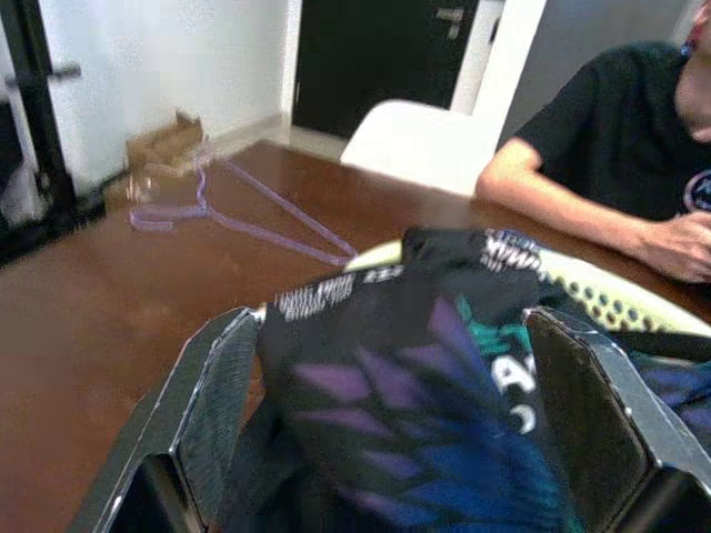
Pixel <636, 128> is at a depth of 29.6 inches.
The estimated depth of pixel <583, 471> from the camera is 3.2 inches.
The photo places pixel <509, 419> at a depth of 5.9 inches.
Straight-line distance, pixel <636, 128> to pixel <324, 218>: 21.8 inches.
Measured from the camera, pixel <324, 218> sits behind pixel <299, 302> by 14.9 inches.
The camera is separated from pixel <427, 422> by 6.1 inches.
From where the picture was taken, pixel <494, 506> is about 5.5 inches away.
